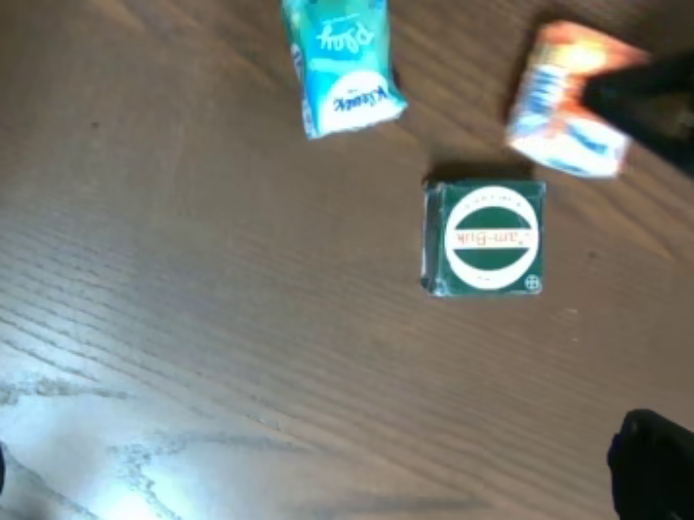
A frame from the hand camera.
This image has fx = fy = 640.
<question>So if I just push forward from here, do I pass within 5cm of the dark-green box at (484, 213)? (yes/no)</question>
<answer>No.</answer>
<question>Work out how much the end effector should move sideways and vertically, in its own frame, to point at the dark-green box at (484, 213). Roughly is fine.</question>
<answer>Shift 10cm to the right and 7cm down.</answer>
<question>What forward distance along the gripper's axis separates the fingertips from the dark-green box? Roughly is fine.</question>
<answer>24cm more.</answer>
